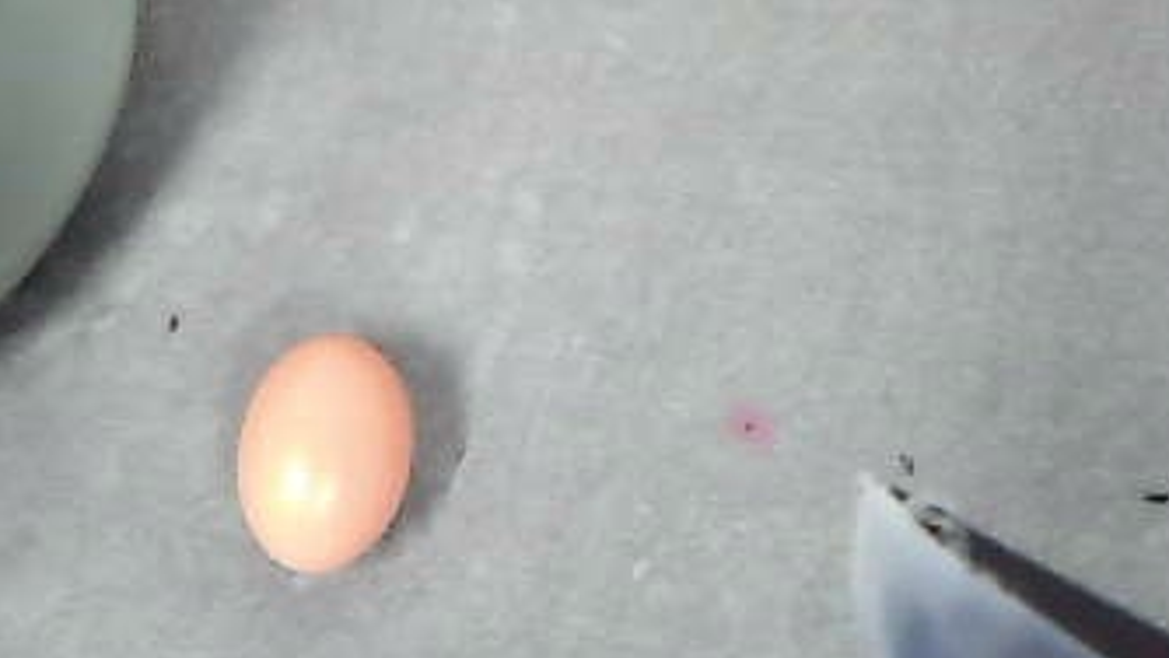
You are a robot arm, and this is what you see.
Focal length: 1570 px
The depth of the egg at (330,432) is 37.4 cm.
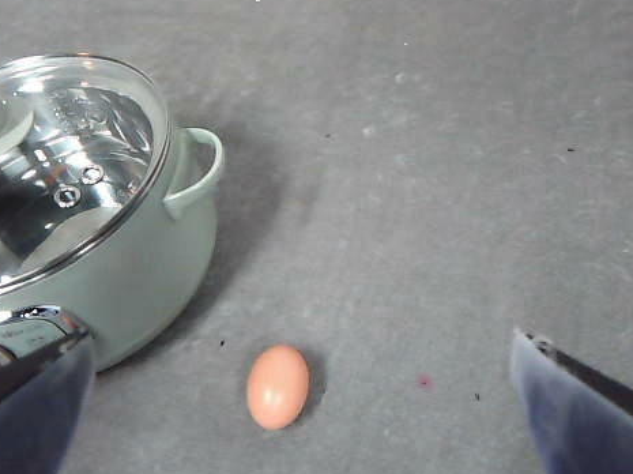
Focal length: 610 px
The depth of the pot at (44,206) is 53.4 cm.
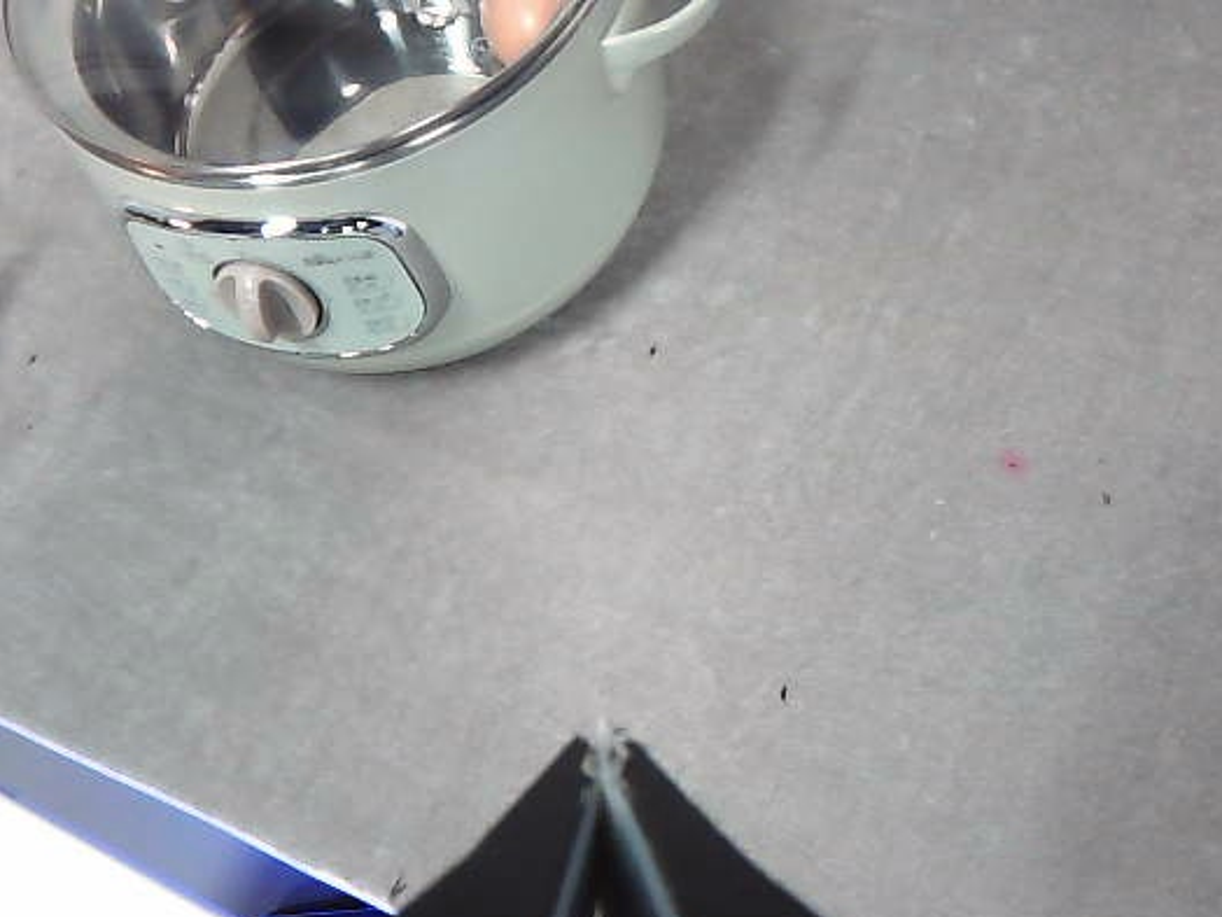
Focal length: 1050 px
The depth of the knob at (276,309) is 39.1 cm.
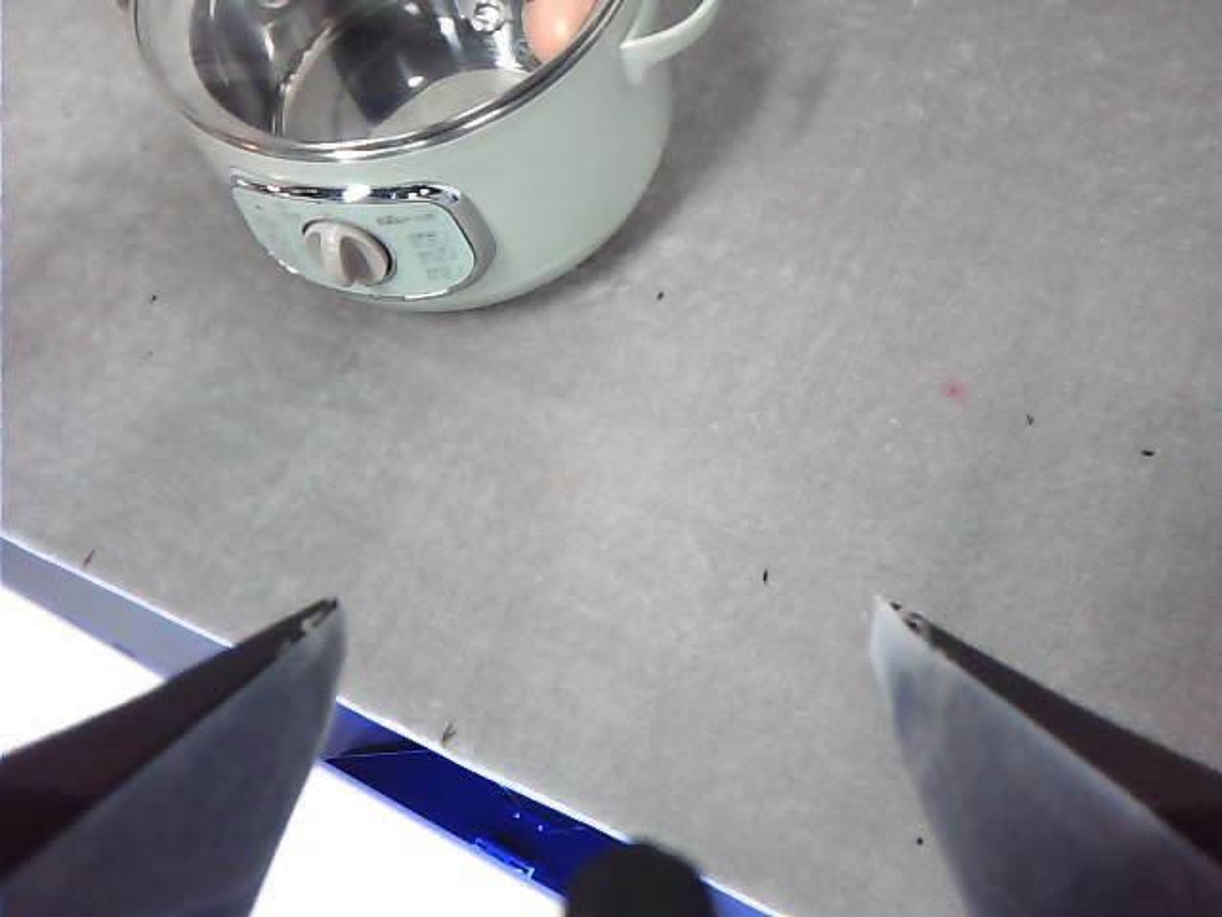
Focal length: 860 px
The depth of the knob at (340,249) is 38.4 cm.
